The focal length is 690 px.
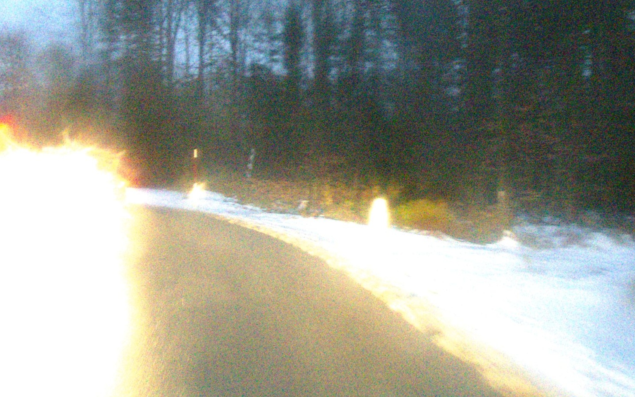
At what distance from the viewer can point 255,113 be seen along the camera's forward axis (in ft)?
191

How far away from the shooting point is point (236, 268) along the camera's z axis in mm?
11381

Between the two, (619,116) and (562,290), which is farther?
(619,116)

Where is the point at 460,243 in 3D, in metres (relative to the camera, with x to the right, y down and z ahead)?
(3.79, 1.12, 18.37)

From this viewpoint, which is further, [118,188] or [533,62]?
[533,62]

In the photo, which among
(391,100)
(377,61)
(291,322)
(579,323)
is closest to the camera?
(291,322)

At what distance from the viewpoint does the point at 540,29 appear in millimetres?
52708

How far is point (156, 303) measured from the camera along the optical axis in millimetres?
8560

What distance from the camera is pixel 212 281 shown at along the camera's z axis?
10.0 meters

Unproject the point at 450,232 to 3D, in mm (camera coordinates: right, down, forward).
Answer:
(3707, 908, 19296)

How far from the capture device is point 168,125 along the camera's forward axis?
159 feet

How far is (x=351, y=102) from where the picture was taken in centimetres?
5085

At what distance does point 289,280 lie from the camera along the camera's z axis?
399 inches

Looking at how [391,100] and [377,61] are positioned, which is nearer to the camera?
[391,100]

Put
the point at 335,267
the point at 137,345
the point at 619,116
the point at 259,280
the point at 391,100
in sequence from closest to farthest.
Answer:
the point at 137,345
the point at 259,280
the point at 335,267
the point at 391,100
the point at 619,116

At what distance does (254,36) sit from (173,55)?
42.9 ft

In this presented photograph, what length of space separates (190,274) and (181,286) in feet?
3.50

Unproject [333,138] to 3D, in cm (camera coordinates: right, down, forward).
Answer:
(120, -420, 5127)

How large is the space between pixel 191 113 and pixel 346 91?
12.1m

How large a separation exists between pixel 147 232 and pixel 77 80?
41.5m

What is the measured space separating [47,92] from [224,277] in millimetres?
51937

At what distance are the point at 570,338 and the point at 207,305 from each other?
414 centimetres

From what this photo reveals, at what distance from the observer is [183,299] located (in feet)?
29.0
